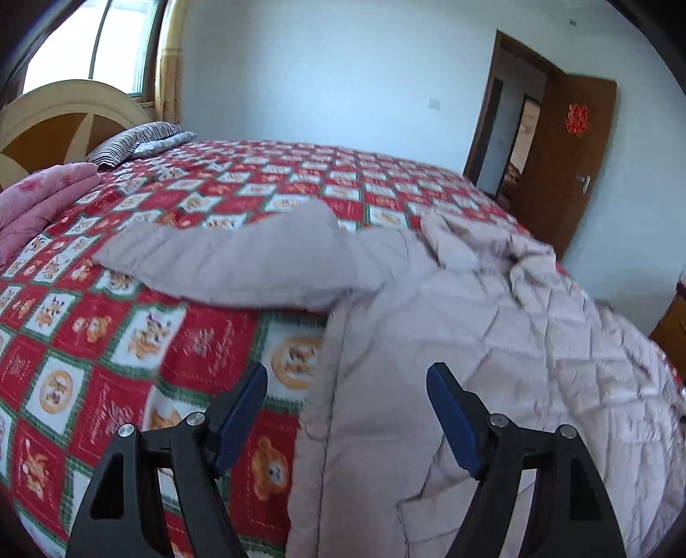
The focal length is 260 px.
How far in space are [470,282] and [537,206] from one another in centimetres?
247.4

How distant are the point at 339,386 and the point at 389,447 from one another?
54 mm

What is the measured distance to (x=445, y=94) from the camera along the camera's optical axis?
1576 mm

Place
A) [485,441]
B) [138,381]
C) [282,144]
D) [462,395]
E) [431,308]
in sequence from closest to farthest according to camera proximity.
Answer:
[485,441], [462,395], [138,381], [431,308], [282,144]

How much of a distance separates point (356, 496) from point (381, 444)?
3.8 centimetres

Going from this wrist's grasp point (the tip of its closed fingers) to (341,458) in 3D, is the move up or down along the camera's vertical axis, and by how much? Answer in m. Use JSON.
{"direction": "down", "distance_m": 0.063}

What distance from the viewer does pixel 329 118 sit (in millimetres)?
1739

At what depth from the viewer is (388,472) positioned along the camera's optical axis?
125 mm

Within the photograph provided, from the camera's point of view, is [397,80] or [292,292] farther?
[397,80]

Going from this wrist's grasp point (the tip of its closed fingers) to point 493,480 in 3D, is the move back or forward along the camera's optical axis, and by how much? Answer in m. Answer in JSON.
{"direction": "back", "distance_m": 0.086}

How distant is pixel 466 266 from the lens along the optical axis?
32.1cm

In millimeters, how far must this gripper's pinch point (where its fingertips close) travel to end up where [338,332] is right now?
75

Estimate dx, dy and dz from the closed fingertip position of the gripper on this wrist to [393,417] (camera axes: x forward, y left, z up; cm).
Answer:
(2.4, -3.1, -4.8)

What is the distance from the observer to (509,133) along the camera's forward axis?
2.79 m

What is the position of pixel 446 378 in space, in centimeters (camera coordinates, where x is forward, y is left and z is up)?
(9.5, -4.0, -3.5)

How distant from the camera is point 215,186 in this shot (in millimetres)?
502

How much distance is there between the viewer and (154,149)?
2.604 ft

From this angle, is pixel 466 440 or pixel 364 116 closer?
pixel 466 440

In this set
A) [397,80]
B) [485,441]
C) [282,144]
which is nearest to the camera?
[485,441]

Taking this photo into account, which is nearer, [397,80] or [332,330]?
[332,330]

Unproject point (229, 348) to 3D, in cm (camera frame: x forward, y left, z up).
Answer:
(20.1, 10.0, -4.9)

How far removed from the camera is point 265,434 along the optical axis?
15.3 cm

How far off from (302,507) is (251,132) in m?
2.33

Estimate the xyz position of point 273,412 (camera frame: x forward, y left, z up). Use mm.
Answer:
(167, 53, -87)

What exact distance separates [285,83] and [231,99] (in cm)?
47.2

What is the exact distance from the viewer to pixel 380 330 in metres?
0.21

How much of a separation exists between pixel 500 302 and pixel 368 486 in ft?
0.81
